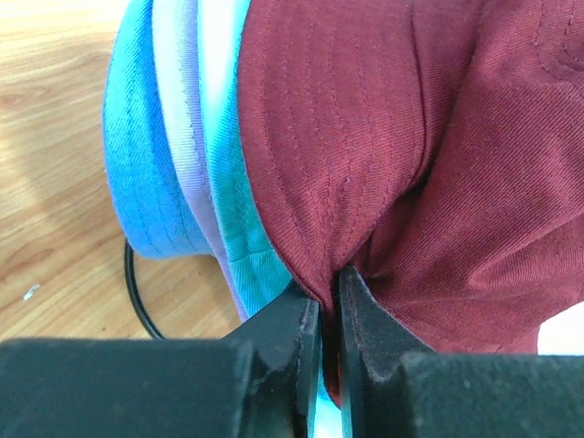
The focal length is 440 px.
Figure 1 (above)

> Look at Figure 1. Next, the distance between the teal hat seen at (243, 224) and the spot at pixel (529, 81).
8.6 cm.
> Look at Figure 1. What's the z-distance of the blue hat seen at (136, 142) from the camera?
13.0 cm.
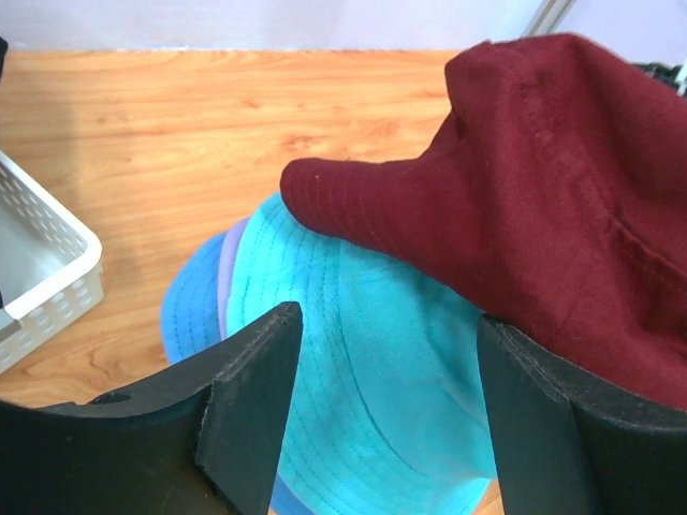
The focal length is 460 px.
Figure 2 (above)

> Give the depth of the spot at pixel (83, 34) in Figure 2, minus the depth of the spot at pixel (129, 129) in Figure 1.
36.6 cm.
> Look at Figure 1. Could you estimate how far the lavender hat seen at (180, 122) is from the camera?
12.1 cm.
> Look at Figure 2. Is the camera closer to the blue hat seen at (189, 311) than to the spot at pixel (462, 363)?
Nope.
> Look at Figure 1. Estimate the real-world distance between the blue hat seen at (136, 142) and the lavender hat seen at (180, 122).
1.8 cm.
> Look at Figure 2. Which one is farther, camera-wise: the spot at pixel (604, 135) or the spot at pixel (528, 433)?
The spot at pixel (604, 135).
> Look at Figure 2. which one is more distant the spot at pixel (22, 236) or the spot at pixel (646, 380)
The spot at pixel (22, 236).
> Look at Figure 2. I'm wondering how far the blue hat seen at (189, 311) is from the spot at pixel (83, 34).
42.0 cm.
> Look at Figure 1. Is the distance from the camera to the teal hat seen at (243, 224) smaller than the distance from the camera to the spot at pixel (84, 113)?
Yep.
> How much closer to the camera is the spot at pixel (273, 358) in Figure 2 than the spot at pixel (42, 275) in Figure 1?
11.1 cm.
